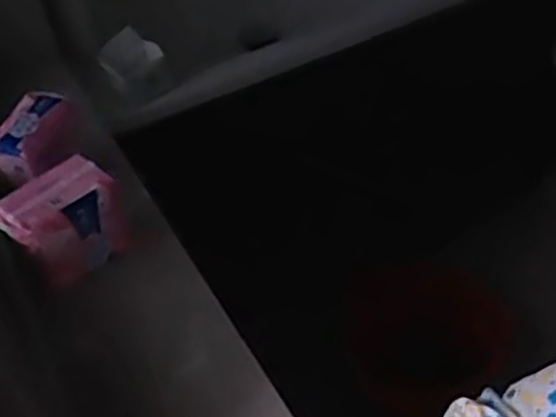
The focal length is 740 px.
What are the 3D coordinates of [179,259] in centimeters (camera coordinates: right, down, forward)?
(-9.5, 4.9, 71.1)

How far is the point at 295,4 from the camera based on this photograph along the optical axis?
134.5cm

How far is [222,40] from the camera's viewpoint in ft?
4.444

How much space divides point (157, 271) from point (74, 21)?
0.500 m

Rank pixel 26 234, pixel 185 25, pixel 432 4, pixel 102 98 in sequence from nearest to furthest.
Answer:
pixel 26 234, pixel 102 98, pixel 432 4, pixel 185 25

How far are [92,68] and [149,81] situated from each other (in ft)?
0.236

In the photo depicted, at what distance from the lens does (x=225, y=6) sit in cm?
134.3

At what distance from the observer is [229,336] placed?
62.0 cm

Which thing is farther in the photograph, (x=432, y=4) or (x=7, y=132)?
(x=432, y=4)

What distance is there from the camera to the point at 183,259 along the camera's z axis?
0.708m

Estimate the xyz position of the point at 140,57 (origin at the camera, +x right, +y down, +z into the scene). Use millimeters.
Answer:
(-181, -198, 979)

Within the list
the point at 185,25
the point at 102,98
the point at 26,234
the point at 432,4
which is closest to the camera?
the point at 26,234

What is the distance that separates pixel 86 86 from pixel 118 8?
293 millimetres

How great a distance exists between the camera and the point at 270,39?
1.392 meters

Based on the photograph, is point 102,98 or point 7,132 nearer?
point 7,132

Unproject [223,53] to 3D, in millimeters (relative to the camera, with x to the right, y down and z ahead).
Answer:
(-101, -285, 1369)

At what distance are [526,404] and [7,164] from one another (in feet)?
1.720

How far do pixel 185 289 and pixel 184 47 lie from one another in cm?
75.6

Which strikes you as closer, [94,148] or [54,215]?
[54,215]

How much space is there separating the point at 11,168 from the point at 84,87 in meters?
0.270

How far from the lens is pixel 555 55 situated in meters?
1.348

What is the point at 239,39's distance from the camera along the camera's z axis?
54.28 inches

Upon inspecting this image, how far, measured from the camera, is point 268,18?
4.513 feet
